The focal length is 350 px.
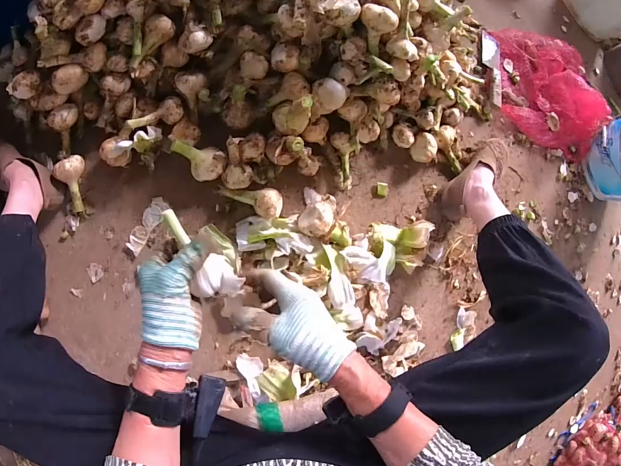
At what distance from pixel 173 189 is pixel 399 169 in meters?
0.42

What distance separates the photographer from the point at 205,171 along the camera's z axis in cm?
53.1

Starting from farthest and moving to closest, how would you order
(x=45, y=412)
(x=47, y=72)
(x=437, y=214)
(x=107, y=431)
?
(x=437, y=214) > (x=47, y=72) > (x=107, y=431) > (x=45, y=412)

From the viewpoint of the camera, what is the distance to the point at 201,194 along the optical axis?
1.867ft

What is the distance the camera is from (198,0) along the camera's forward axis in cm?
43.5

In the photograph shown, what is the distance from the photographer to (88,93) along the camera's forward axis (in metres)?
0.48

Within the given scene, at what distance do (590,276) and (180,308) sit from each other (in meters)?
1.08

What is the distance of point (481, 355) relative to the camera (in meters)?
0.35

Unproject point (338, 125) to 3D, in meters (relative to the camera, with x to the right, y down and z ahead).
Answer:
(0.051, -0.189, 0.588)

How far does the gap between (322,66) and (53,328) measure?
0.69 meters

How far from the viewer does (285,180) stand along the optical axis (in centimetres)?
59.9

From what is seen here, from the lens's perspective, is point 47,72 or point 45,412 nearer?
point 45,412

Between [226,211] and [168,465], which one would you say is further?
[226,211]

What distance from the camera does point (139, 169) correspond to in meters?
0.55

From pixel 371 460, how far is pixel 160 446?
0.22 meters

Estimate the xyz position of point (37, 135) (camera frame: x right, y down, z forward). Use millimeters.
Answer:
(-506, -210, 487)

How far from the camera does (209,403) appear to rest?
1.023ft

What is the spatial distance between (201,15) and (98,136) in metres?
0.30

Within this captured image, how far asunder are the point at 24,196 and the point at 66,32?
0.923 feet

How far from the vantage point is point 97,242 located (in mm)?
537

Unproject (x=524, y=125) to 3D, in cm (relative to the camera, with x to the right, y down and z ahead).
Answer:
(52.1, -27.4, 69.1)

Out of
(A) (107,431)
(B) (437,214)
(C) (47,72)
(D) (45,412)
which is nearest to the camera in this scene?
(D) (45,412)

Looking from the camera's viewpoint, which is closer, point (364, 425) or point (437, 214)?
point (364, 425)
